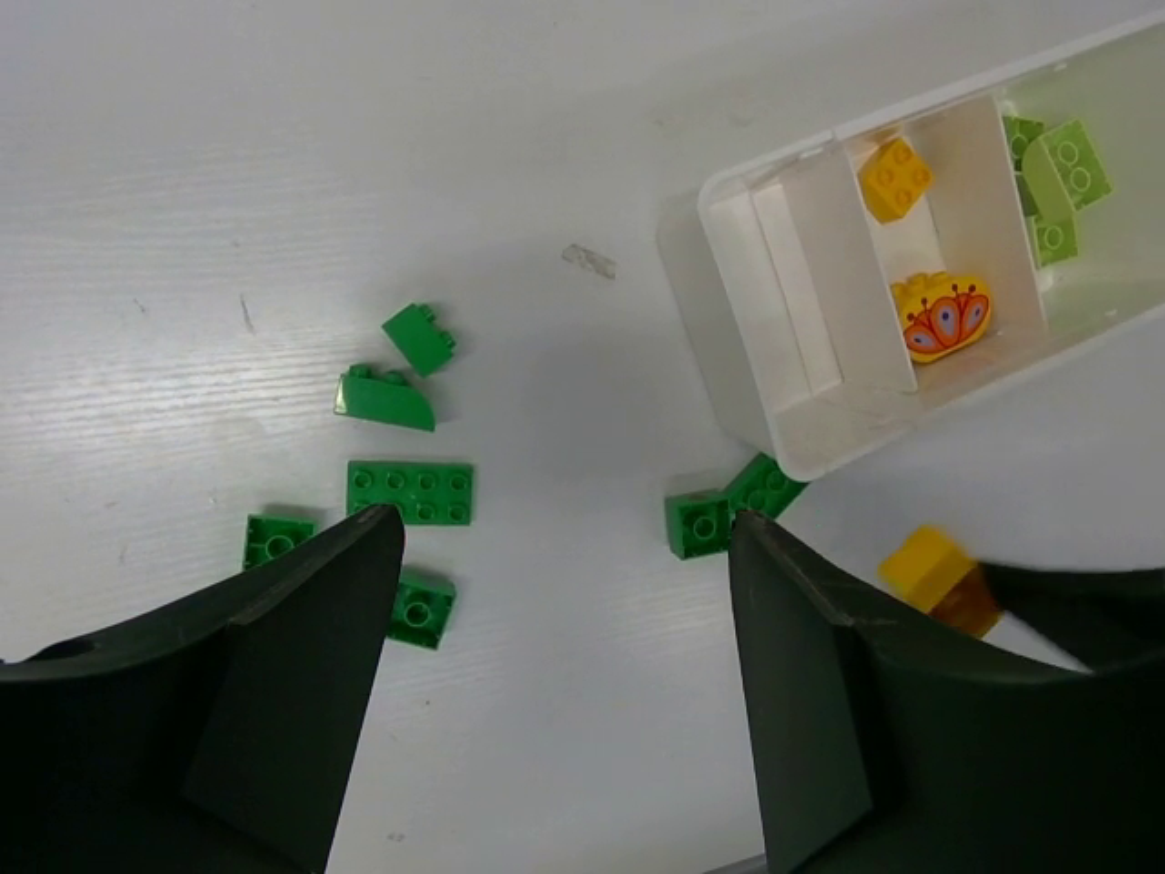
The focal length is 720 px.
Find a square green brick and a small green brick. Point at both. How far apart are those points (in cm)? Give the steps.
Square green brick: at (426, 596), depth ≈ 37.0 cm
Small green brick: at (430, 492), depth ≈ 36.9 cm
Difference across the image ≈ 5.4 cm
Depth difference = 37.0 − 36.9 = 0.1 cm
Distance = √(difference across the image² + depth difference²) = √(5.4² + 0.1²) = 5.4 cm
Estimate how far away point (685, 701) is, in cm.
43.2
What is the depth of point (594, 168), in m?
0.38
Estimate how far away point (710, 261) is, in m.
0.32
